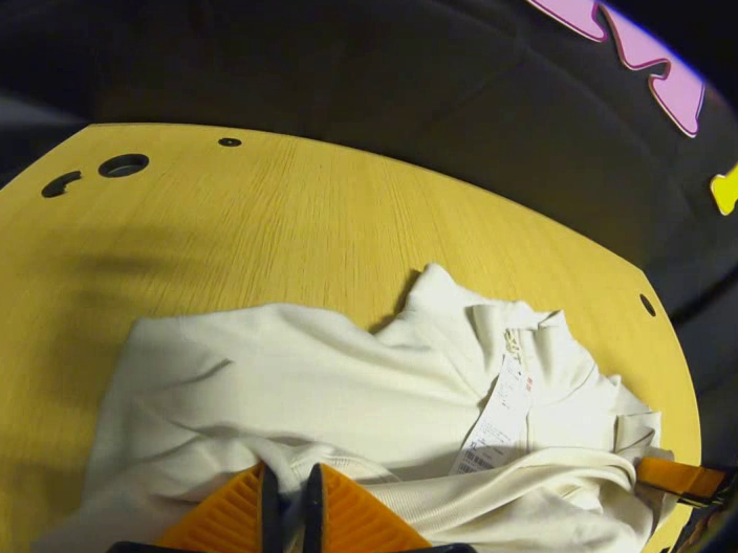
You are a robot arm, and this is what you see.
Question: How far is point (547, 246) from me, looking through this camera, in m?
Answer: 0.427

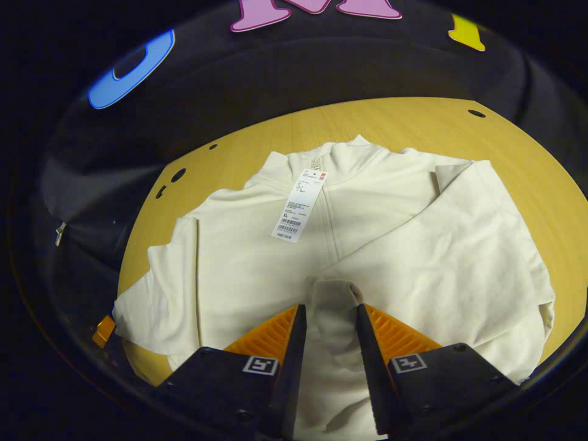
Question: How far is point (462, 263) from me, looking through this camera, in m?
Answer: 0.126

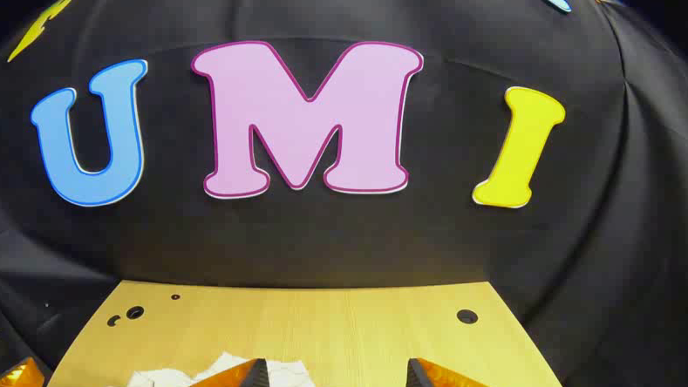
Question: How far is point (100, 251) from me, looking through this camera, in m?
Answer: 0.473

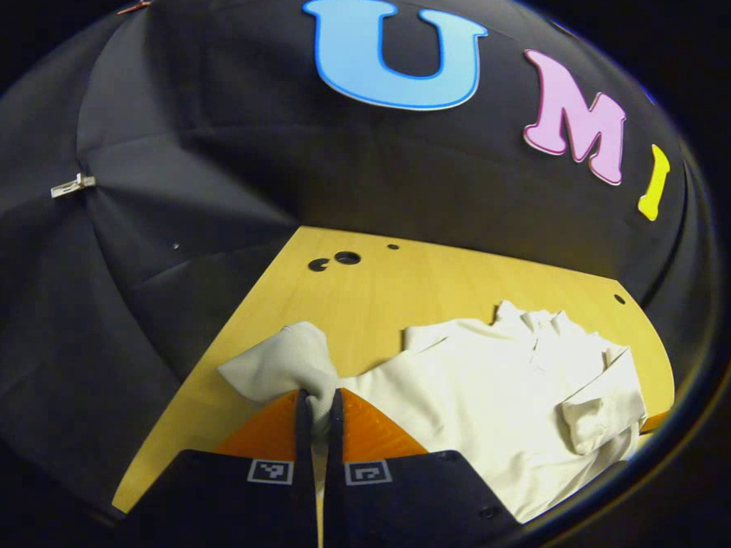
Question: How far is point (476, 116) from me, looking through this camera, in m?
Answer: 0.371

